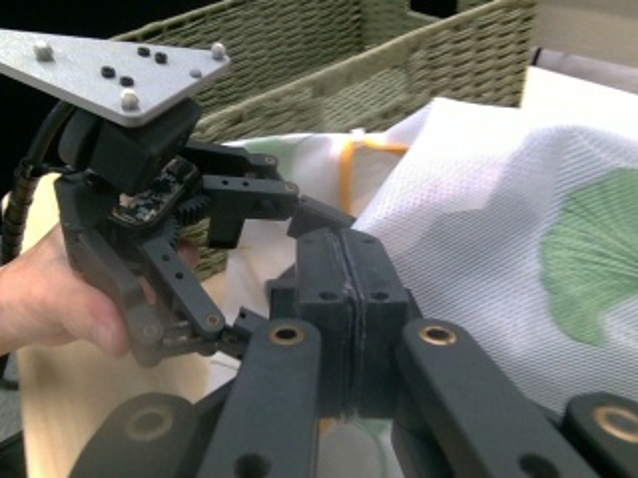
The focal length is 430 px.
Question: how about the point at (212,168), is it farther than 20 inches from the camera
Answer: No.

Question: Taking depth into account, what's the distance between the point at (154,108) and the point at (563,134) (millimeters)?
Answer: Approx. 126 millimeters.

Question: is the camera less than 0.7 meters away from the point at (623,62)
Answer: No.

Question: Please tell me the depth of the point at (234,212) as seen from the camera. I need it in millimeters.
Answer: Approx. 213 millimeters.

